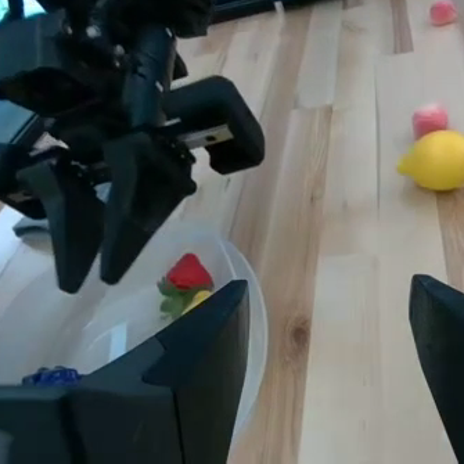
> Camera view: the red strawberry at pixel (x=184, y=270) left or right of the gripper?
The answer is left.
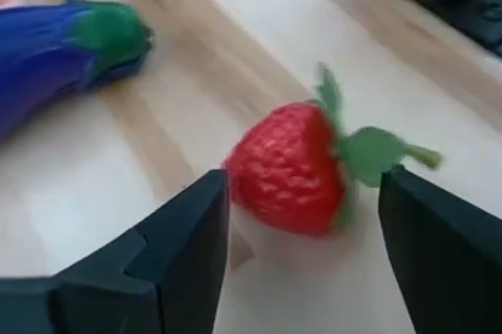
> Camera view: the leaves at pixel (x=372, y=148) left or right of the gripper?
The answer is right.
